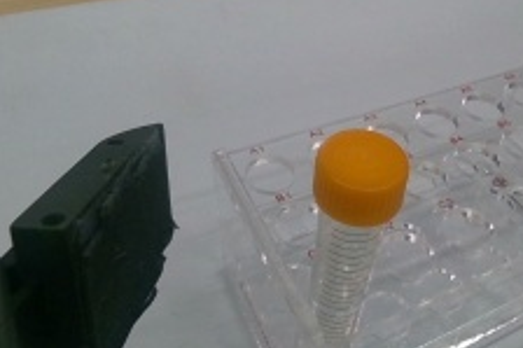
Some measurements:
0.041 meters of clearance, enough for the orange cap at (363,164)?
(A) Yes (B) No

(A) Yes

